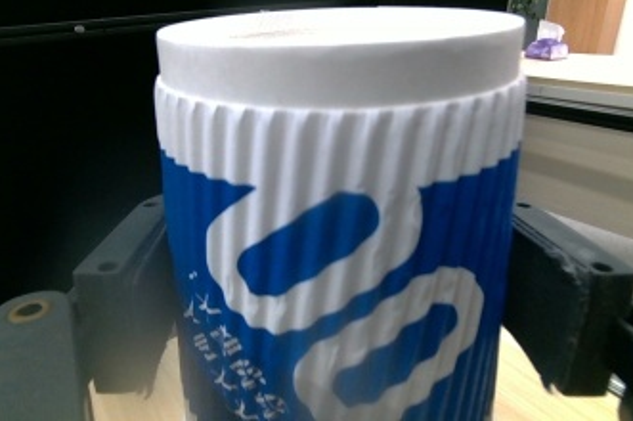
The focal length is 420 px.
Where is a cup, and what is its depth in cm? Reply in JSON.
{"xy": [341, 110], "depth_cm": 5.0}
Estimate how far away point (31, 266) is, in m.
1.121
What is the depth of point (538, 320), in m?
0.076
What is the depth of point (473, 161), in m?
0.056
